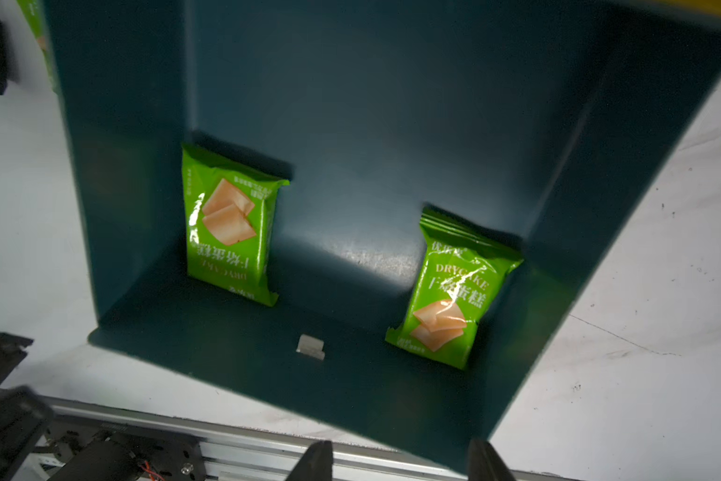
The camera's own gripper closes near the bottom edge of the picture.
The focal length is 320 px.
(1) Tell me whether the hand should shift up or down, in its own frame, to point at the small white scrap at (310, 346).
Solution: To aim directly at the small white scrap at (310, 346), the end effector must shift, in its own frame, down.
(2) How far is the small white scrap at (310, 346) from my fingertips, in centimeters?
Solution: Around 12.2 centimeters to the small white scrap at (310, 346).
